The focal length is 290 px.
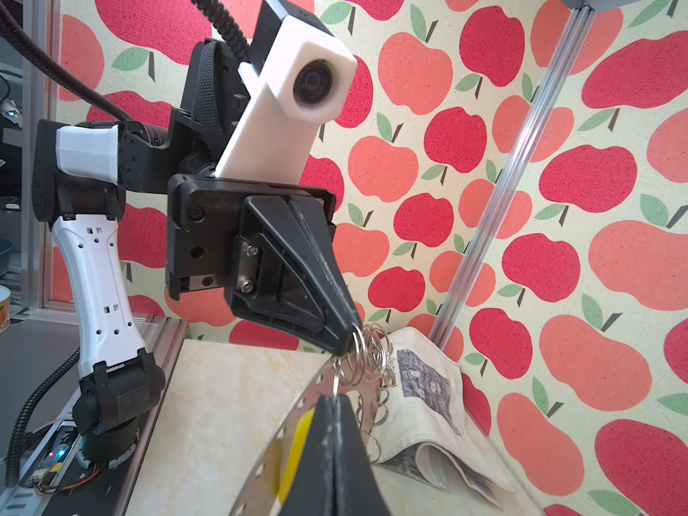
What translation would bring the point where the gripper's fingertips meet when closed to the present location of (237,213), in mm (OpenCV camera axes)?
(-49, -68, 49)

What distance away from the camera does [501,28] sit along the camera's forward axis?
2.171 ft

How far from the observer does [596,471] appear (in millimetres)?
558

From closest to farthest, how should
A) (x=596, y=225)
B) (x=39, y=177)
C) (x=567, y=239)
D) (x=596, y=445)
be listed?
(x=39, y=177) → (x=596, y=445) → (x=596, y=225) → (x=567, y=239)

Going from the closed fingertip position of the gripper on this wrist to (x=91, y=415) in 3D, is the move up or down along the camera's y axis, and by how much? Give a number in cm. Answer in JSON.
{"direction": "down", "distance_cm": 12.8}

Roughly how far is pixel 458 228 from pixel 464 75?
1.186 feet

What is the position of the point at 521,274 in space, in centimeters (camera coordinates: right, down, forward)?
(44.4, 3.6, 74.9)

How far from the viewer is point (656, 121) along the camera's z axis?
22.15 inches

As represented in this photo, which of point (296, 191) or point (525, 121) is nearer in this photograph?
point (296, 191)

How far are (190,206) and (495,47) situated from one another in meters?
0.82

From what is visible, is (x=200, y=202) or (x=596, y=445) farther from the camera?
(x=596, y=445)

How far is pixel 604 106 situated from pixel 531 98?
0.16m

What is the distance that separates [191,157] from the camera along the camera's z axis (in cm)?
22.9

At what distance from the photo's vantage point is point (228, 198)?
0.452 feet

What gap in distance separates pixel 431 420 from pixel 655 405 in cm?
35.8

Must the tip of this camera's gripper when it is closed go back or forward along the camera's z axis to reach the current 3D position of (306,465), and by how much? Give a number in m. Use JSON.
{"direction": "back", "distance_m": 0.030}

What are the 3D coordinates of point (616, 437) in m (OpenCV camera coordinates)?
(0.478, 0.295, 0.543)

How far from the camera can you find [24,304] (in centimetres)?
57.3

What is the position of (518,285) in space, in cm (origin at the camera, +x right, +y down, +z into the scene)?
(43.6, 6.3, 74.9)

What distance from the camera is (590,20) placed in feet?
2.26

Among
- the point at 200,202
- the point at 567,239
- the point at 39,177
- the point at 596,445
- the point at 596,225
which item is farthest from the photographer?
the point at 567,239

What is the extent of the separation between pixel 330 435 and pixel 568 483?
2.508ft

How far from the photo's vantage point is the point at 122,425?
373mm

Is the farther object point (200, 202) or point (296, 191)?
point (296, 191)

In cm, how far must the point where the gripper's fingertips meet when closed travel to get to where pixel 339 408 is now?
1.3

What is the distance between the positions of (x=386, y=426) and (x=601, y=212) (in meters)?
0.60

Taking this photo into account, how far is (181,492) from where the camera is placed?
40.2 cm
